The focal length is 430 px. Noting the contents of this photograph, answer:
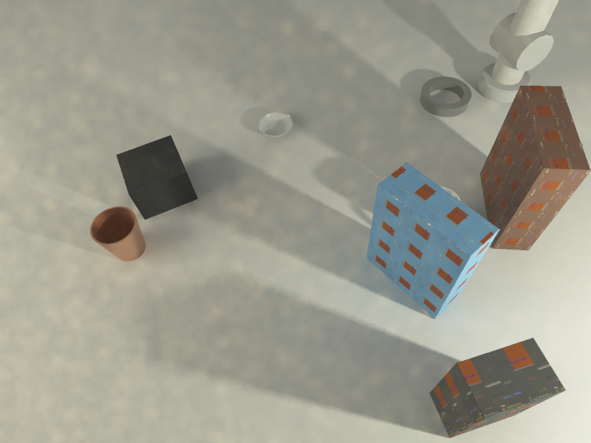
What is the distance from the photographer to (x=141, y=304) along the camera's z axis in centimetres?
76.4

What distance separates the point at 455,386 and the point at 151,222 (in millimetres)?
617

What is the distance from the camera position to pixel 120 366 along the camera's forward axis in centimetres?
70.5

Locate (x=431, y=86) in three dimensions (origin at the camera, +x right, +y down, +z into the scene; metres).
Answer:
(0.311, -0.311, 0.994)

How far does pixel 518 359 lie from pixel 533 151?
0.991ft

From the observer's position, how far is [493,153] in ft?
2.622

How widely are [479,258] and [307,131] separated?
50.6 cm

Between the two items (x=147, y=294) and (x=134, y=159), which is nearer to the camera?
(x=147, y=294)

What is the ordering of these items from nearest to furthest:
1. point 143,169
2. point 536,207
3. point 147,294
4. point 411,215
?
1. point 411,215
2. point 536,207
3. point 147,294
4. point 143,169

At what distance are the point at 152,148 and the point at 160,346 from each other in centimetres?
38.2

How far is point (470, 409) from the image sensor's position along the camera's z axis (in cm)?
51.4

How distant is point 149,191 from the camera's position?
811 millimetres

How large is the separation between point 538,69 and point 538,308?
631 mm

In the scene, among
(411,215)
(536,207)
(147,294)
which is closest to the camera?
(411,215)

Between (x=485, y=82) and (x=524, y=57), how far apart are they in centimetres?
10.2

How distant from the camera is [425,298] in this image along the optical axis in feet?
2.287

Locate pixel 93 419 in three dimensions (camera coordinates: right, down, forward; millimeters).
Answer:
(-310, 304, 663)

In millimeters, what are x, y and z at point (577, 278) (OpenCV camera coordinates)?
(482, 98, 740)

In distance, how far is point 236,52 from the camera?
1149mm

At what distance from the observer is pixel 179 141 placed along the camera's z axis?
3.214 feet

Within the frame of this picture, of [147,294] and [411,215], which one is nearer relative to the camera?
[411,215]

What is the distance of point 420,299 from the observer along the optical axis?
28.08 inches
